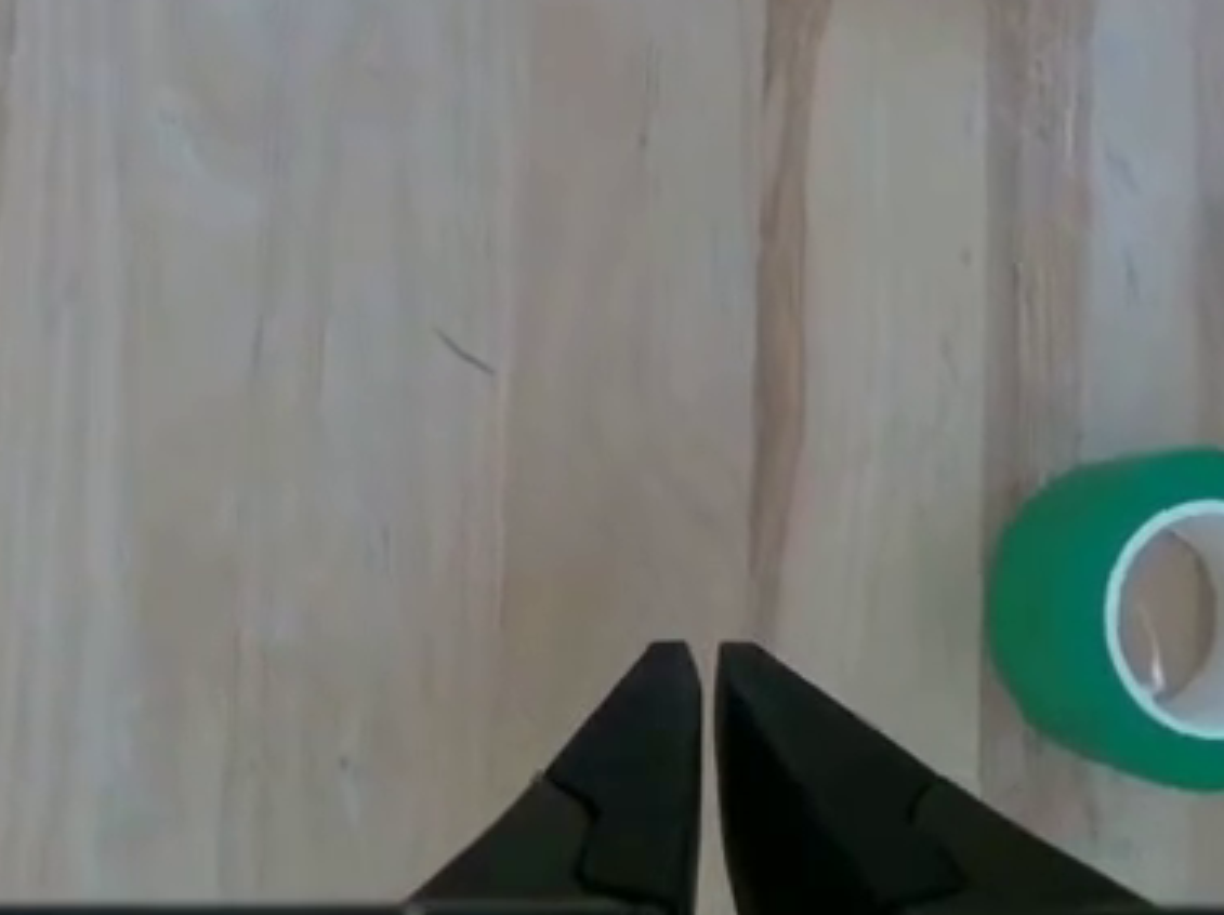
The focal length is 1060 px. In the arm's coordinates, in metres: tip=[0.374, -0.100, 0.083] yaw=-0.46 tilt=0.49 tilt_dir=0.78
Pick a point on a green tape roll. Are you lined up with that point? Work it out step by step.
Green tape roll: pixel (1212, 741)
Where the gripper would land: (579, 651)
Gap right in the picture ≈ 0.109 m
Gap up in the picture ≈ -0.015 m
Picture right, in the arm's axes = (cos(yaw), sin(yaw)) = (cos(-0.46), sin(-0.46)) = (0.896, -0.444)
Picture up, in the arm's axes = (-sin(yaw), cos(yaw)) = (0.444, 0.896)
Move = gap right * picture right + gap up * picture up = 0.109 * (0.896, -0.444) + (-0.015) * (0.444, 0.896) = (0.091, -0.062) m
Target = tip + move = (0.374, -0.100) + (0.091, -0.062) = (0.465, -0.162) m
Distance to move = sqrt(0.091^2 + (-0.062)^2) = 0.110 m
Lined up (within 0.02 m)? 0.110 >= 0.02, so no
